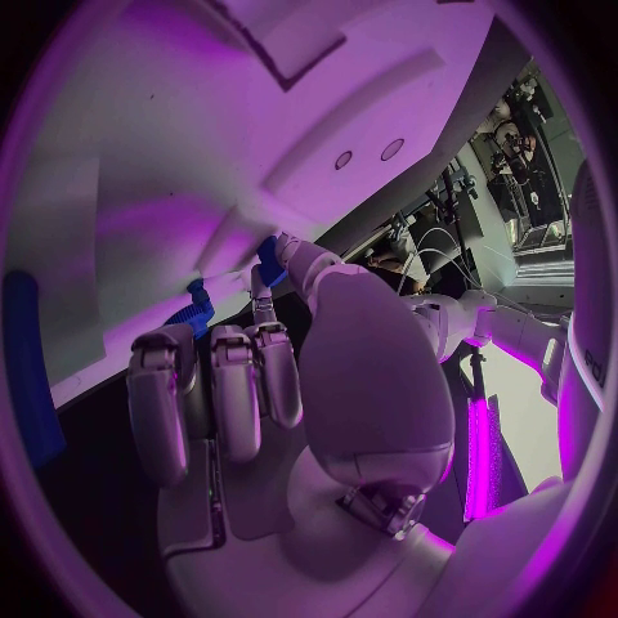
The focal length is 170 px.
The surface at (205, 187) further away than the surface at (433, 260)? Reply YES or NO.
NO
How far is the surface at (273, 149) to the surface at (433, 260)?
About 1449 millimetres
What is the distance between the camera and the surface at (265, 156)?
About 67 millimetres
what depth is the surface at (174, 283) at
About 102 millimetres
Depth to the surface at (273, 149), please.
About 66 millimetres
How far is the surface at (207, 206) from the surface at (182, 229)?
About 16 millimetres
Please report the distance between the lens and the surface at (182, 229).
About 70 millimetres
